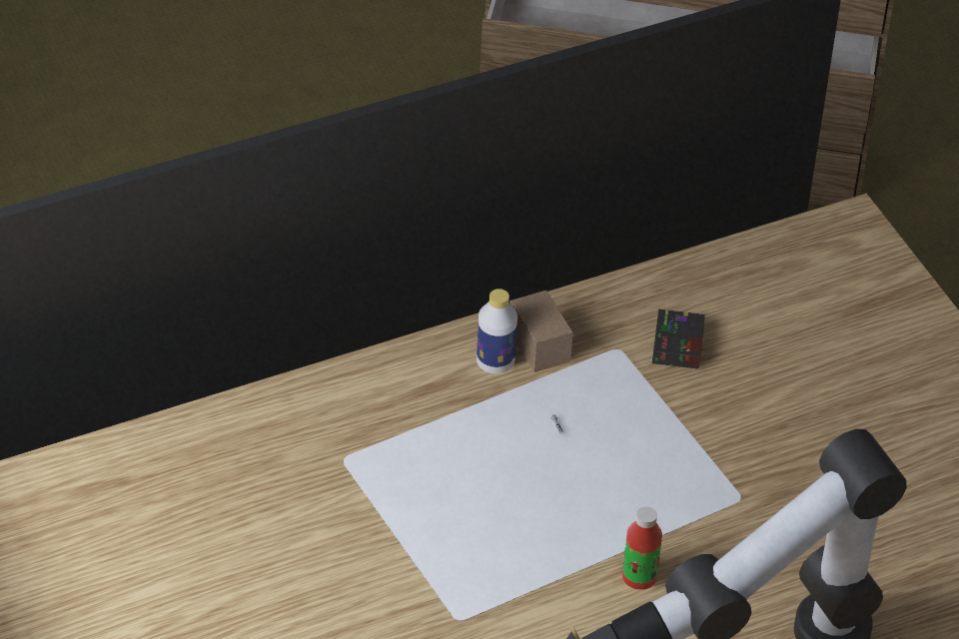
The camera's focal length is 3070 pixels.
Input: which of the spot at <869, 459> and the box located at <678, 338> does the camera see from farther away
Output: box located at <678, 338>
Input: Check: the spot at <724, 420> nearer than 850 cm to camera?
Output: yes
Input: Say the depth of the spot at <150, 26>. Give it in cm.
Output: 674
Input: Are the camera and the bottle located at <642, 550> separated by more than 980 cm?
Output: no
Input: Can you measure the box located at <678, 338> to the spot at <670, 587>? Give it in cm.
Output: 69
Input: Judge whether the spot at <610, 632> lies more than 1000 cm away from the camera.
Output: no
